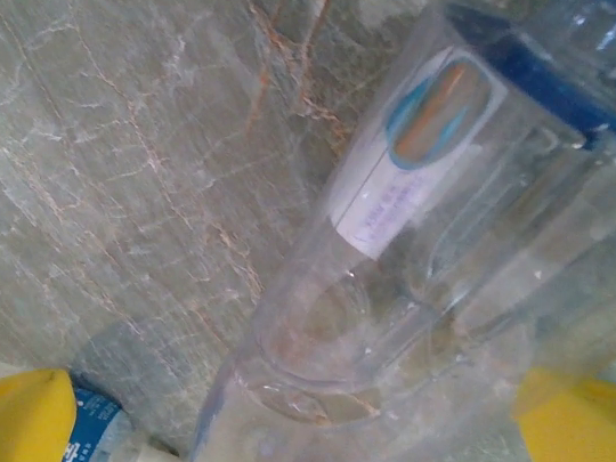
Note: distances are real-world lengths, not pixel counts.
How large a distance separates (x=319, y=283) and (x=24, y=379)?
0.235ft

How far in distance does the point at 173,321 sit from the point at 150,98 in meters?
0.10

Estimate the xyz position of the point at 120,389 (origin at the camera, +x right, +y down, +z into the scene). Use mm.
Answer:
(-106, 90, 249)

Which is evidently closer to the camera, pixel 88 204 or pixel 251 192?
pixel 251 192

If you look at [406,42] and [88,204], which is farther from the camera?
[88,204]

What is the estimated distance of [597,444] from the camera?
7.3cm

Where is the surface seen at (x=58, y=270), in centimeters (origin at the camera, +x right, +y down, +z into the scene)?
(-11.9, 1.9, 20.8)

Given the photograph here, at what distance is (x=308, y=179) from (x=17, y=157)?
0.423 ft

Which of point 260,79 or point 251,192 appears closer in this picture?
point 260,79

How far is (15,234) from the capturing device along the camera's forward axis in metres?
0.21

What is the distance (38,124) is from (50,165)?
17 mm

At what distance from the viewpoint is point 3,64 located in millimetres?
150

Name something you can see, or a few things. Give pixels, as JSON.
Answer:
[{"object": "clear bottle", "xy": [415, 293]}]

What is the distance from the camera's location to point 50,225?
19.1 cm

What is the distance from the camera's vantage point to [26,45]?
5.53 inches

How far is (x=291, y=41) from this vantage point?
0.346 ft

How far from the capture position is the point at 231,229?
147 millimetres

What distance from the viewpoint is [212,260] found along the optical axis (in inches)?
6.25
